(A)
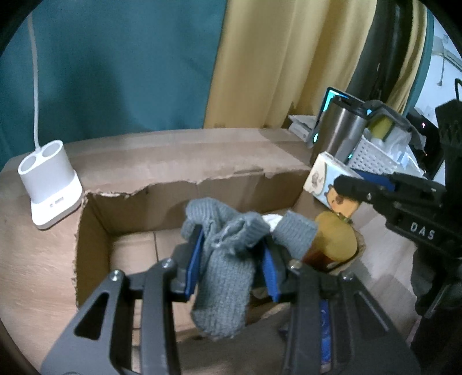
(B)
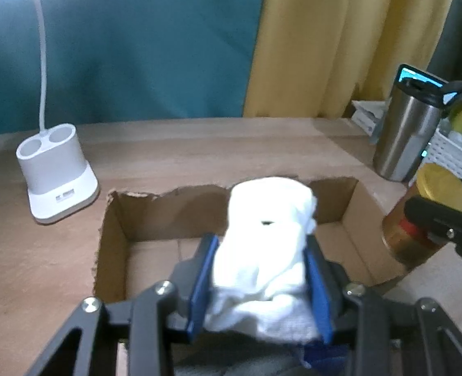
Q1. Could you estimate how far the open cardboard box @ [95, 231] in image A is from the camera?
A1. 129mm.

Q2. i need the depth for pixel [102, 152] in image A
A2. 279mm.

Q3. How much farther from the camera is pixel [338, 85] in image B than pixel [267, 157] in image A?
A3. 108mm.

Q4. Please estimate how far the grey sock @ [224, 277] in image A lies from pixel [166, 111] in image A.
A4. 355mm.

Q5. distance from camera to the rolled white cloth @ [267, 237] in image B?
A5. 110mm.

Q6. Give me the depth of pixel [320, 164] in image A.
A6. 160mm.

